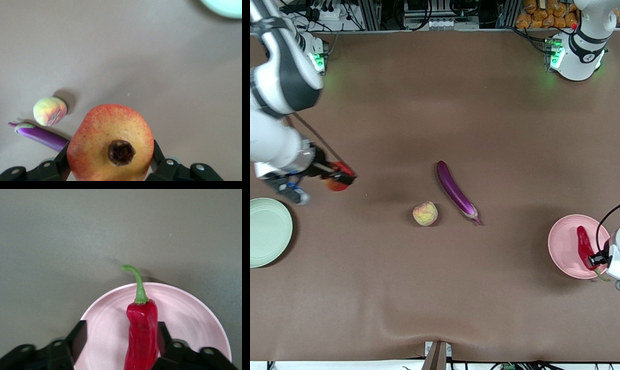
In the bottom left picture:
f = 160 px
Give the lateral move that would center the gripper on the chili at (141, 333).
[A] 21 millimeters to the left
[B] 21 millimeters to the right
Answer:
[B]
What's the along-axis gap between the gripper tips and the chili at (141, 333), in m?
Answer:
0.009 meters
